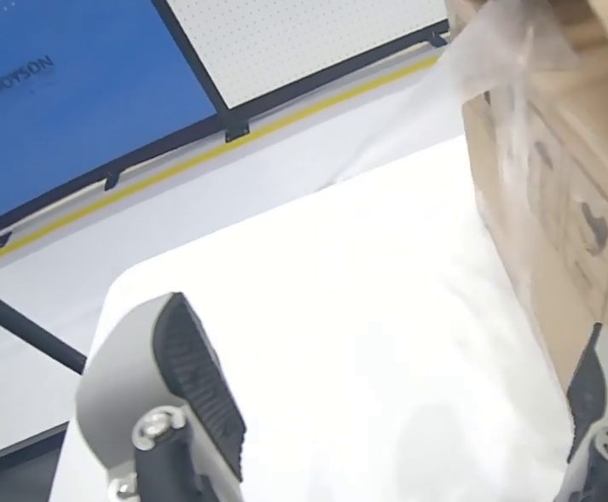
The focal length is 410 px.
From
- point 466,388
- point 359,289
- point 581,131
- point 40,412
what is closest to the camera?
point 581,131

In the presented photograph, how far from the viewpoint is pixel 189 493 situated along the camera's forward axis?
71mm

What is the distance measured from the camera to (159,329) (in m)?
0.098

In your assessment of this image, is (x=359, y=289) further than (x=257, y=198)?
No

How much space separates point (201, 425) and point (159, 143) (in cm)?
248.6

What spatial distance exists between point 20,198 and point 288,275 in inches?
100.63

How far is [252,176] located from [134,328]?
1.906 meters

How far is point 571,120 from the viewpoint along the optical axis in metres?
0.109

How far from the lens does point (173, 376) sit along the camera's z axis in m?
0.092

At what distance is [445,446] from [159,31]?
2303 mm

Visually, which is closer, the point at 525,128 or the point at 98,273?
the point at 525,128

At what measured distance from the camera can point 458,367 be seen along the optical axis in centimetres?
23.8

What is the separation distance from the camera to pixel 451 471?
197mm

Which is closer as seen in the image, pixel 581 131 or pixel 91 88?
pixel 581 131

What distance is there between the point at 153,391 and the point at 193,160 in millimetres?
2340

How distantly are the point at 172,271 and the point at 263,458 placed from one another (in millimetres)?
242

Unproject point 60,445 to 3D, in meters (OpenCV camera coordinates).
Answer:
(-0.396, 0.316, 0.702)

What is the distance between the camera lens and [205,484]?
0.248 feet

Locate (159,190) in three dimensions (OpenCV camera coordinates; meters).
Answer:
(-0.698, -0.288, 2.225)

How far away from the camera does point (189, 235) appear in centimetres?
180.7

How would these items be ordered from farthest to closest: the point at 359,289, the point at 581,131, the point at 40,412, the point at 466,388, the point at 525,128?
the point at 40,412, the point at 359,289, the point at 466,388, the point at 525,128, the point at 581,131

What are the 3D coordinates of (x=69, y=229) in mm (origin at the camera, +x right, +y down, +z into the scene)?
(-1158, -99, 2305)

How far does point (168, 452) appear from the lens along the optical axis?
0.077 meters
